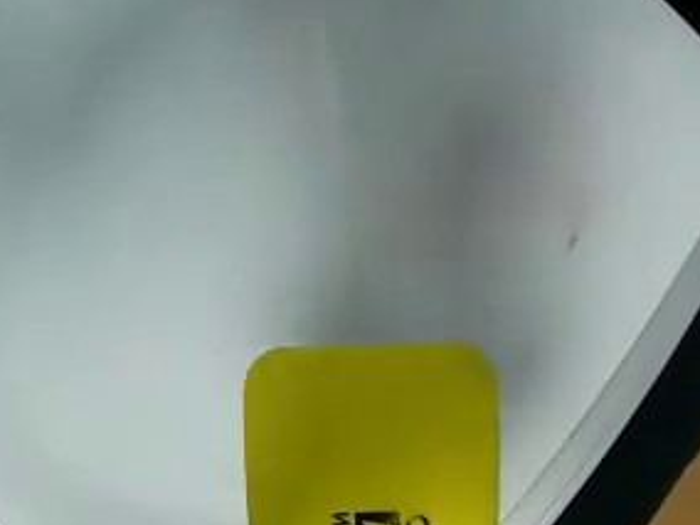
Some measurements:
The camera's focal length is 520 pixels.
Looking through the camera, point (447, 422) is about 8.9 centimeters away.
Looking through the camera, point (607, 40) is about 23.1 centimeters away.
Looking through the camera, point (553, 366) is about 19.4 centimeters away.
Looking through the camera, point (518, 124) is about 21.8 centimeters away.
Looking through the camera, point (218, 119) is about 22.1 centimeters away.
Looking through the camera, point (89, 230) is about 21.1 centimeters away.
